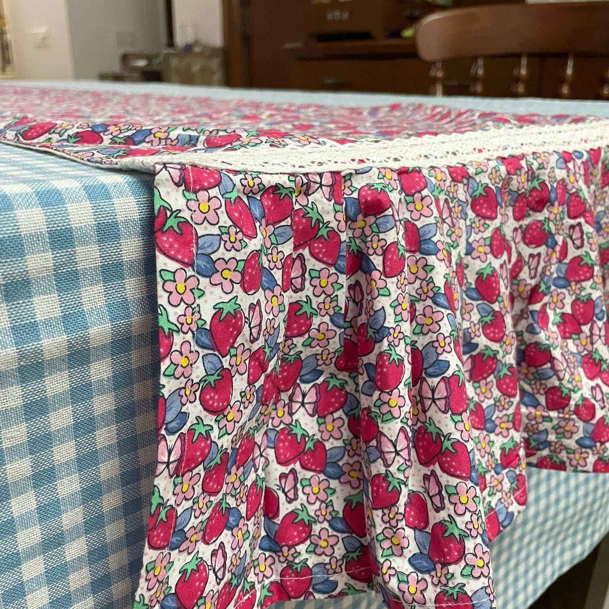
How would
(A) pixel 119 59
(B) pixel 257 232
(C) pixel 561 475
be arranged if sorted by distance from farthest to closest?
(A) pixel 119 59 > (C) pixel 561 475 > (B) pixel 257 232

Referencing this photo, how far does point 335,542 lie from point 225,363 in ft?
0.67

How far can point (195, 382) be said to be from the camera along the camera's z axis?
34 cm

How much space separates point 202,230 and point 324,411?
0.63 ft

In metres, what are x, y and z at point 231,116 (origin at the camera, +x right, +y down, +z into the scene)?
(-0.10, -0.26, 0.79)

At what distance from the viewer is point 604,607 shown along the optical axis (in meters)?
0.97

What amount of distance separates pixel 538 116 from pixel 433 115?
141 millimetres

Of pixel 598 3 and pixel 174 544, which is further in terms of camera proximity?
pixel 598 3

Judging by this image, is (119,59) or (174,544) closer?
(174,544)

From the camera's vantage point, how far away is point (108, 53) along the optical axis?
12.5 feet

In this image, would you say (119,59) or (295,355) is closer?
(295,355)

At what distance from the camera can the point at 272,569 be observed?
457mm

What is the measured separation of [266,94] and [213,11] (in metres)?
2.65

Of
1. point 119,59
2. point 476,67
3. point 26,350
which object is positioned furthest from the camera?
point 119,59

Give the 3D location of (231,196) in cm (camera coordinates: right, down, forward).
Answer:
(-4, -7, 35)

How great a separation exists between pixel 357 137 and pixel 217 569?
0.38 m

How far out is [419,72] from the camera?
244 centimetres

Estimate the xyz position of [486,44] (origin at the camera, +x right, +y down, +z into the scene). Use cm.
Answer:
(43, -61, 133)

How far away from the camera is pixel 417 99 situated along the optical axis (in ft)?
3.76

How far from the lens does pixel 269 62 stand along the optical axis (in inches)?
129

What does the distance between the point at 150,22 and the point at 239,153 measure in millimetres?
4173

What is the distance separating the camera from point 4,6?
3.77m

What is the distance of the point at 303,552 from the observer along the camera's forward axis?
45 cm
